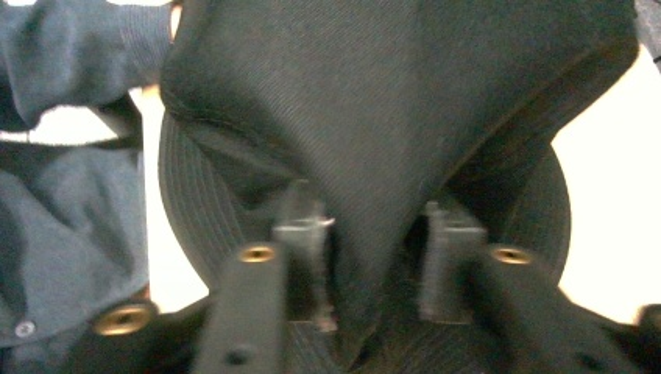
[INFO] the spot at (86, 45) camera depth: 0.33 m
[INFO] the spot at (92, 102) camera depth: 0.38 m
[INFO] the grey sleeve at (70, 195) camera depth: 0.37 m
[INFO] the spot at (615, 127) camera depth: 0.39 m
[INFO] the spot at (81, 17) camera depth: 0.32 m
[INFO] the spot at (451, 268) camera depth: 0.08 m
